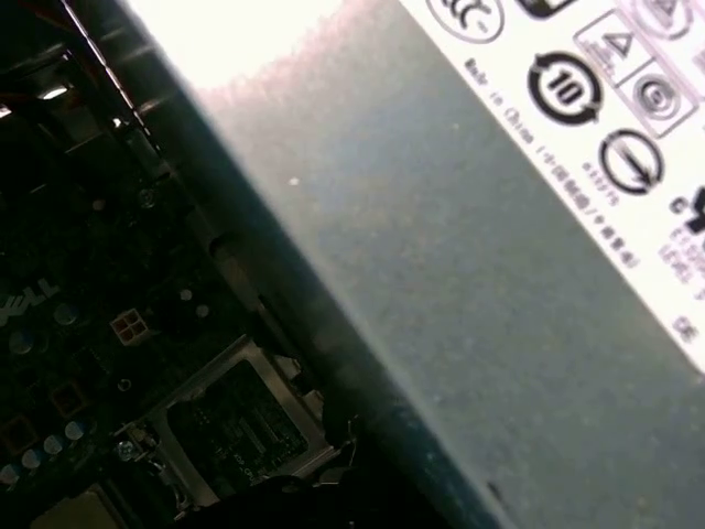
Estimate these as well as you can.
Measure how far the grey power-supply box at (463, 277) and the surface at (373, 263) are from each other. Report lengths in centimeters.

around 0.7 centimeters

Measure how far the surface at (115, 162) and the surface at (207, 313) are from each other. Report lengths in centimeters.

around 6.7 centimeters

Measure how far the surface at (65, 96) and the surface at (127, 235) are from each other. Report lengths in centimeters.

around 5.1 centimeters

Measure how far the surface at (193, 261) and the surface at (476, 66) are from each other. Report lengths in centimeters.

around 15.1 centimeters

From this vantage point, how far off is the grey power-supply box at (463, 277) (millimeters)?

around 32 millimeters

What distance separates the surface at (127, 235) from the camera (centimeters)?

around 16.6 centimeters

